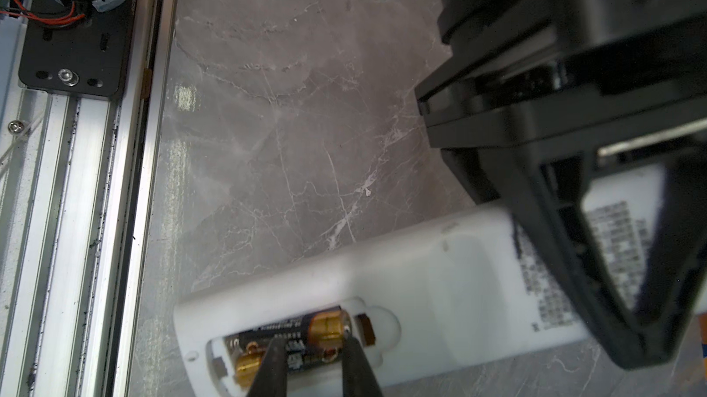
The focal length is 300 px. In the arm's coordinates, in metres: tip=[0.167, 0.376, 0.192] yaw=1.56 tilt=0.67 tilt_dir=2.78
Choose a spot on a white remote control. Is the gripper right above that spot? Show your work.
White remote control: at (432, 294)
Spot straight below the gripper: (310, 345)
Offset right in the picture ≈ 0.037 m
Offset up in the picture ≈ 0.017 m
Picture right, in the arm's axes = (cos(yaw), sin(yaw)) = (cos(1.56), sin(1.56)) = (0.011, 1.000)
Picture up, in the arm's axes = (-sin(yaw), cos(yaw)) = (-1.000, 0.011)
Move = offset right · picture right + offset up · picture up = 0.037 · (0.011, 1.000) + 0.017 · (-1.000, 0.011) = (-0.017, 0.037) m
New position = tip + move = (0.167, 0.376) + (-0.017, 0.037) = (0.150, 0.413) m
Distance to move = √((-0.017)² + 0.037²) = 0.041 m
Lined up (within 0.02 m)? 0.041 ≥ 0.02, so no
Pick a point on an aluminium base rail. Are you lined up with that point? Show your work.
Aluminium base rail: at (90, 203)
Spot straight below the gripper: (310, 345)
Offset right in the picture ≈ -0.139 m
Offset up in the picture ≈ 0.060 m
Picture right, in the arm's axes = (cos(yaw), sin(yaw)) = (cos(1.56), sin(1.56)) = (0.011, 1.000)
Picture up, in the arm's axes = (-sin(yaw), cos(yaw)) = (-1.000, 0.011)
Move = offset right · picture right + offset up · picture up = -0.139 · (0.011, 1.000) + 0.060 · (-1.000, 0.011) = (-0.062, -0.138) m
New position = tip + move = (0.167, 0.376) + (-0.062, -0.138) = (0.105, 0.238) m
Distance to move = √((-0.062)² + (-0.138)²) = 0.151 m
Lined up (within 0.02 m)? 0.151 ≥ 0.02, so no
